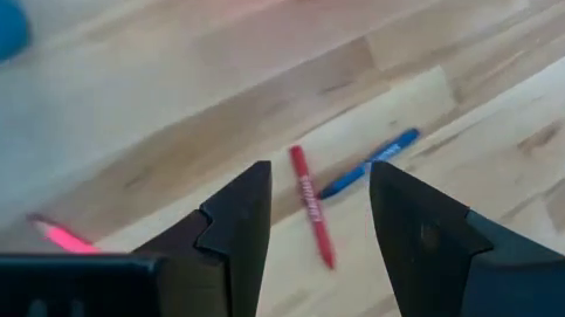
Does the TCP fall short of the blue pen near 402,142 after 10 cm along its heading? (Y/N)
Y
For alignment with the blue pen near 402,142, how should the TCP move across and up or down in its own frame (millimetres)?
69 mm to the right, 57 mm down
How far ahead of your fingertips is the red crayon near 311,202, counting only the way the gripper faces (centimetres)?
12.4 cm
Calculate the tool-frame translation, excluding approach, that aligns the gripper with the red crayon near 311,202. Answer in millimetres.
2 mm to the right, 88 mm down
